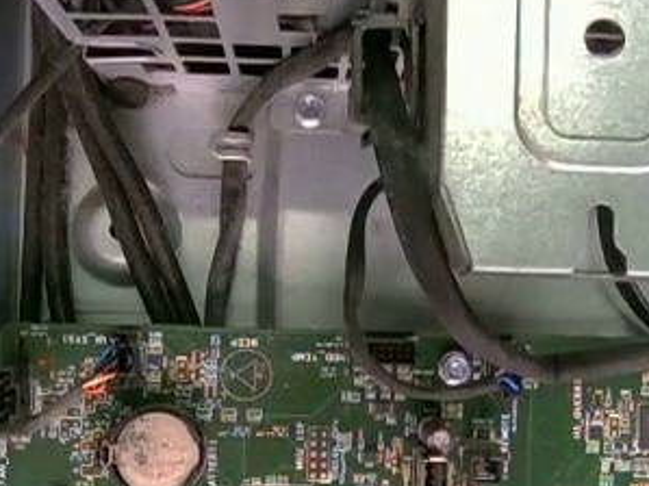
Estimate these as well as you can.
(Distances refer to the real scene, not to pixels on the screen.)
dist the point at column 155, row 231 to the point at column 248, row 330 = 3.6 cm
dist the metal drive cage at pixel column 584, row 11 to the point at column 422, row 24 = 2.9 cm
dist the point at column 595, row 152 to the point at column 33, row 33 = 14.5 cm
dist the point at column 79, row 163 to the point at column 55, row 435 = 7.0 cm
